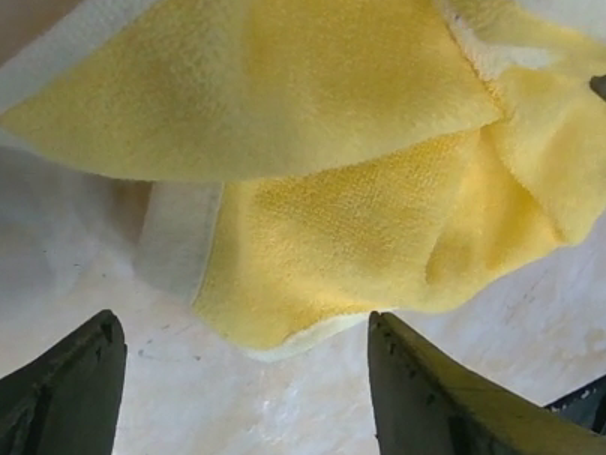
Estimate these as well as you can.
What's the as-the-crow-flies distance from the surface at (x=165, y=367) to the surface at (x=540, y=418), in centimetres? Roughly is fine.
13 cm

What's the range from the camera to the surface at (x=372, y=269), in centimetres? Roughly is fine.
Somewhere near 20 cm.

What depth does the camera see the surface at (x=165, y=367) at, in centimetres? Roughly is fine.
19 cm, roughly.

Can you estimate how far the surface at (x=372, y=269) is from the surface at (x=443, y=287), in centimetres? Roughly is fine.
Looks like 4 cm.

